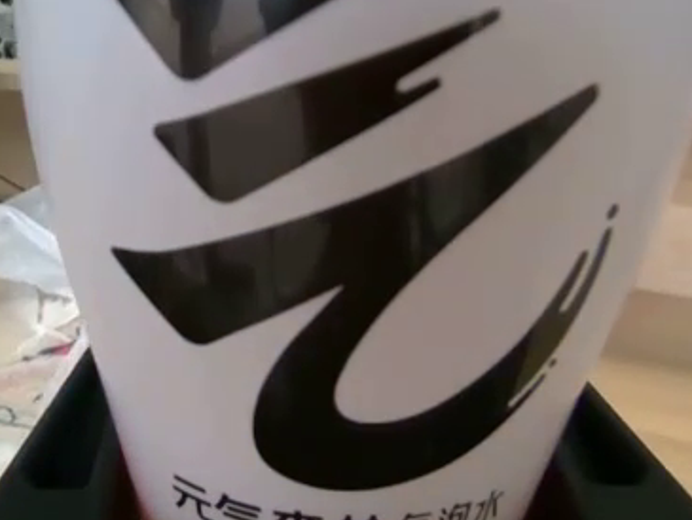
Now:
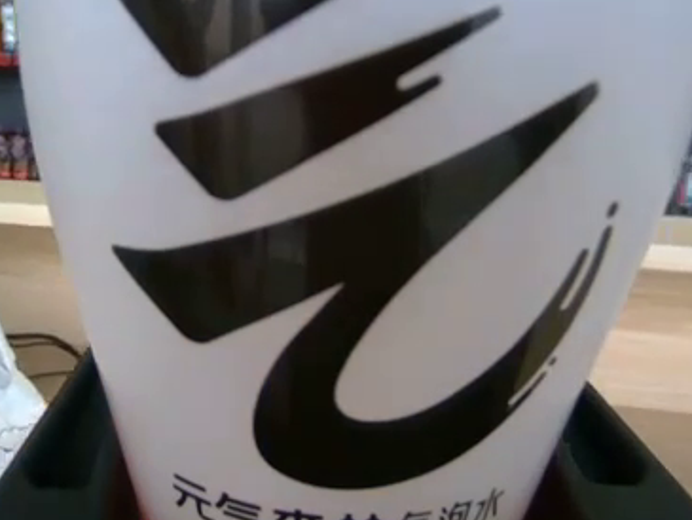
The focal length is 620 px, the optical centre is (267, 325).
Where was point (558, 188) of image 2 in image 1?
moved
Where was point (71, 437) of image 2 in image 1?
on the gripper
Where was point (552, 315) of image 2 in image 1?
on the gripper
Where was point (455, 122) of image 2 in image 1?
moved
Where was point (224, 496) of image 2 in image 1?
on the gripper
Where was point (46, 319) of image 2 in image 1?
hidden
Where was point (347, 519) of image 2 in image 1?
moved
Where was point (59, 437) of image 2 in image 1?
on the gripper
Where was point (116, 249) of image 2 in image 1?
on the gripper
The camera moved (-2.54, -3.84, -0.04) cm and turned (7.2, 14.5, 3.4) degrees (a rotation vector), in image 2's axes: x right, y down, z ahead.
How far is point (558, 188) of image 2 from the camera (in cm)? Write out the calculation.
Match in image 1: it moved, so can't triangulate
Depth: about 5.1 cm
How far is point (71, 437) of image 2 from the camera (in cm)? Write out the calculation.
Match in image 1: it moves with the camera, so can't triangulate
Depth: about 8.8 cm
